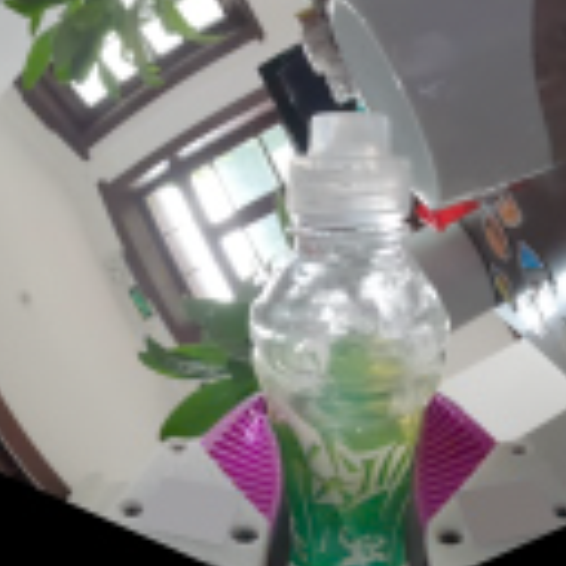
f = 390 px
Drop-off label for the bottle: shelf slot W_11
Query: Depth to the surface at (176,425), please.
Result: The camera's distance to the surface at (176,425) comes out to 55.8 centimeters.
Query: depth of the point @ (505,46)
Result: The point @ (505,46) sits 7.2 centimeters from the camera.
Query: Compare the surface at (202,425) with the surface at (176,135): which one is closer to the camera?
Result: Looking at the surface at (202,425) and the surface at (176,135), the camera sits closer to the surface at (202,425).
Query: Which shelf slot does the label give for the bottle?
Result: Shelf slot W_11
Query: Give the range difference of the surface at (33,242) relative to the surface at (229,496).
Result: The extra depth of the surface at (33,242) over the surface at (229,496) is 277.6 centimeters.
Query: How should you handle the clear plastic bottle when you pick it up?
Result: Grip it gently but firmly around the body, so the thin plastic isn't crushed.
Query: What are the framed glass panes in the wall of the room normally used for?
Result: They are windows, used to let daylight into the room.
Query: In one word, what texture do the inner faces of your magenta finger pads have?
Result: Ridged
